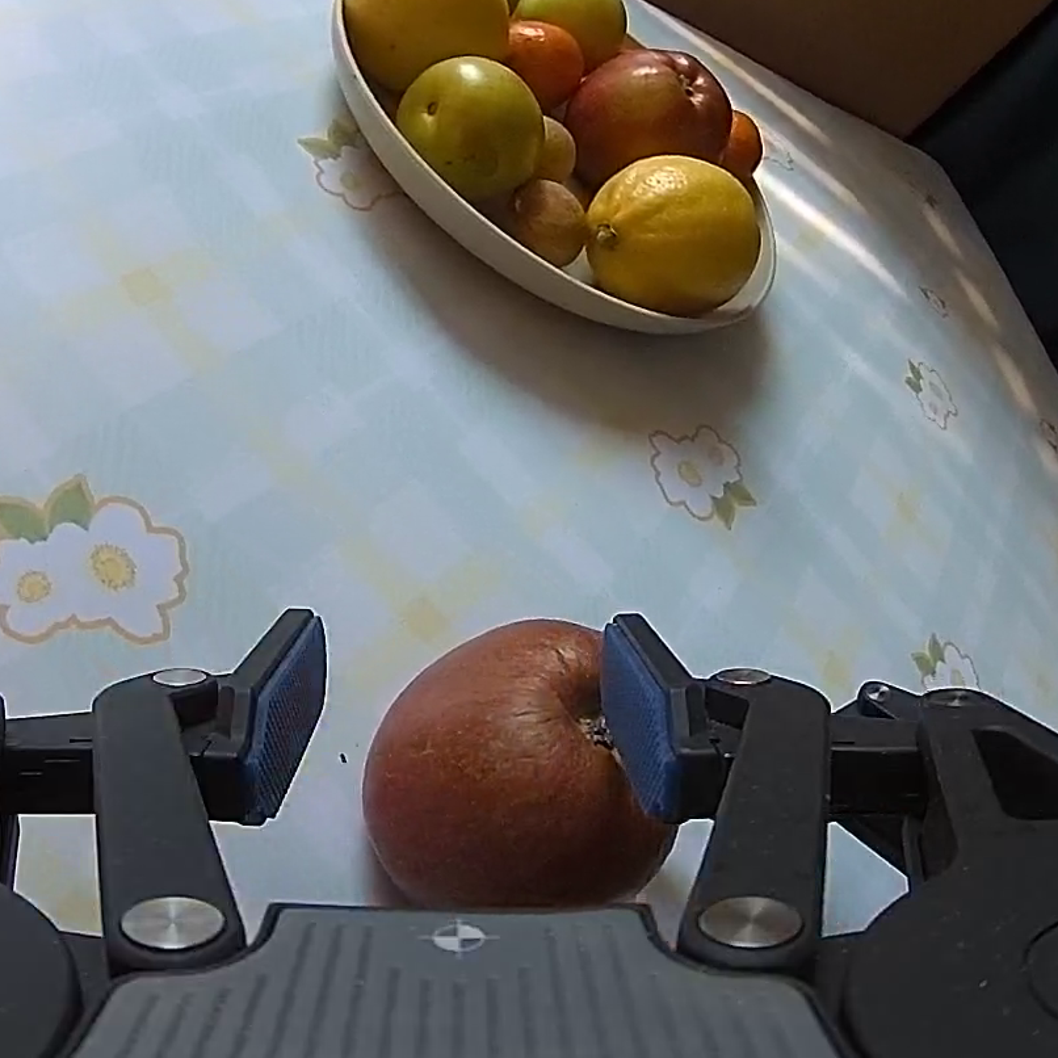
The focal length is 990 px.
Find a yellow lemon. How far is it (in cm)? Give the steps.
Pixel: (672, 226)
Endpoints: (674, 156), (674, 314)
Size in the image = 314 - 156 = 158 px
Real size ≈ 5.1 cm
Distance = focal length * real size / size in the image = 990 * 5.1 / 158 = 32.0 cm
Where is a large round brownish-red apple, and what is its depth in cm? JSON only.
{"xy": [496, 796], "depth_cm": 15.7}
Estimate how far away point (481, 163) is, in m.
0.290
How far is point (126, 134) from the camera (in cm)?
26.4
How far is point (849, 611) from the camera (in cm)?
32.1
